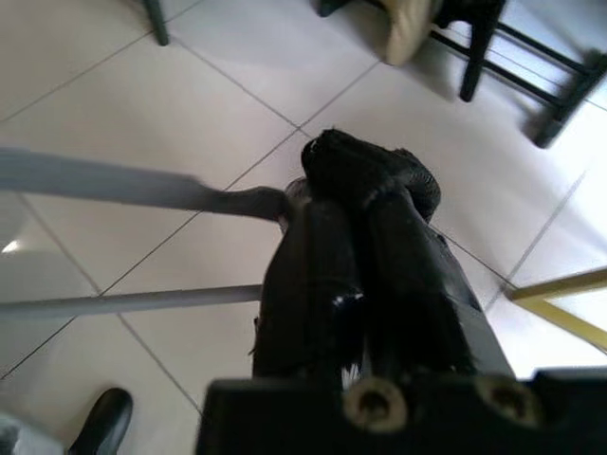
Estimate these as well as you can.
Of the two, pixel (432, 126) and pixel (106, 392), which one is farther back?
pixel (432, 126)
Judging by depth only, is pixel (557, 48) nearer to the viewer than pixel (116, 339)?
no
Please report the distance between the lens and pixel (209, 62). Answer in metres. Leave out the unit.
1.012
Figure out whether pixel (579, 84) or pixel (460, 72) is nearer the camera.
pixel (579, 84)
